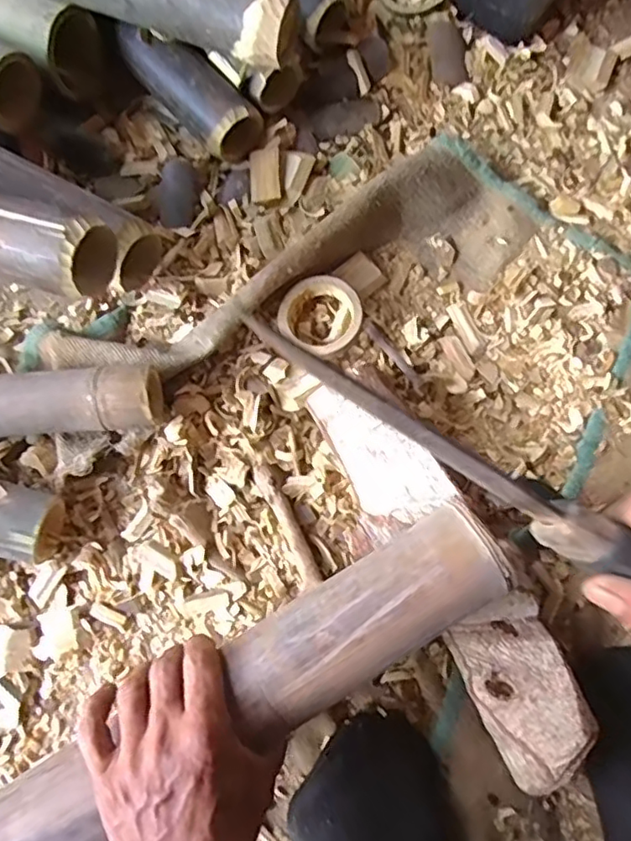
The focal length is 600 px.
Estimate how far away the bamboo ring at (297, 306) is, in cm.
54.6
